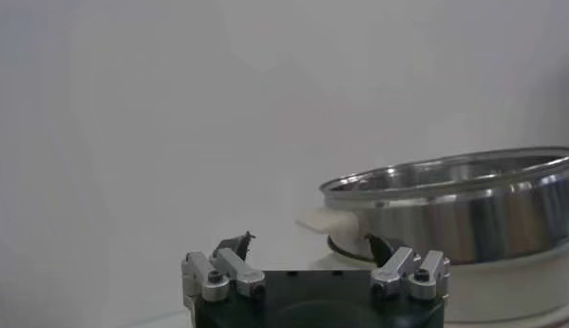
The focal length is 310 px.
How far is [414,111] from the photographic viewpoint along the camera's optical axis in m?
0.704

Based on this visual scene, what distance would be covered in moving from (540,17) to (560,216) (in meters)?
0.760

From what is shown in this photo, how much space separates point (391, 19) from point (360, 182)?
0.399 m

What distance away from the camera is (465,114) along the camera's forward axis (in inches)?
28.85

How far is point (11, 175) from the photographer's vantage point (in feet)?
1.796

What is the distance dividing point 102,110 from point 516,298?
64.5 cm

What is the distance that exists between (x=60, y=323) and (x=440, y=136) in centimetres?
87.3

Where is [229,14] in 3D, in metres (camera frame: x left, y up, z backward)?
(0.104, 0.283, -0.598)

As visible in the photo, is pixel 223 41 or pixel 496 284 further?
pixel 223 41

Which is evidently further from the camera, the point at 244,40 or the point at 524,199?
the point at 244,40

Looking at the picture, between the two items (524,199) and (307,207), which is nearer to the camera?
(524,199)

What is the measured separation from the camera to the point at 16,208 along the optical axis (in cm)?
55.3

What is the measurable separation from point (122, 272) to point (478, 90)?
0.877 meters

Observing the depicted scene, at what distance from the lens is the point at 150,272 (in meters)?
0.611

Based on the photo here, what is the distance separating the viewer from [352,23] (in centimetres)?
65.2

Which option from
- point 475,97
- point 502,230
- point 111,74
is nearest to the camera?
point 502,230

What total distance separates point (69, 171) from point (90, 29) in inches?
9.90

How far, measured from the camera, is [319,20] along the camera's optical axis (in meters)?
0.637

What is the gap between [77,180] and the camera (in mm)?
570

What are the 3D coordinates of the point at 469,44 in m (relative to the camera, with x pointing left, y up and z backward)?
(-0.437, 0.281, -0.721)

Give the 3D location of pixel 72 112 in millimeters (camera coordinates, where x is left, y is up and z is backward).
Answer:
(373, 90, -558)

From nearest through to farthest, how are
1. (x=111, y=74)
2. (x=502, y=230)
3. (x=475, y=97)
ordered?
(x=502, y=230)
(x=111, y=74)
(x=475, y=97)

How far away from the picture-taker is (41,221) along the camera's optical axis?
563 millimetres
